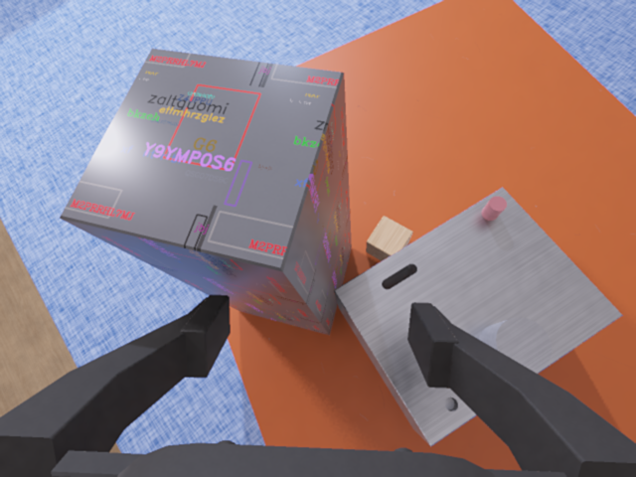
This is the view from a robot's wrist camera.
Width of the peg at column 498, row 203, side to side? 10 millimetres
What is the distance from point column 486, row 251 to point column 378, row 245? 74 millimetres
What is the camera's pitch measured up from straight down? 21 deg
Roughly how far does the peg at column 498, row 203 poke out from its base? 14 millimetres
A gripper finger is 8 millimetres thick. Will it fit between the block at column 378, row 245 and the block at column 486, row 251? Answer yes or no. no
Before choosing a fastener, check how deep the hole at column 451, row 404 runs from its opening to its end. 8 millimetres
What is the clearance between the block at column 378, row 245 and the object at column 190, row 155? 12 millimetres
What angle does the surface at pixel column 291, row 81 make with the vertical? 90 deg
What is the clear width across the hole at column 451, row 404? 7 millimetres
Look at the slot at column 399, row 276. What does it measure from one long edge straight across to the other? 7 millimetres
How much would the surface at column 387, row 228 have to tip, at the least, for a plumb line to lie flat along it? 90 deg
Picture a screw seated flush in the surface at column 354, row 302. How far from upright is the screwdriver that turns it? 0 deg
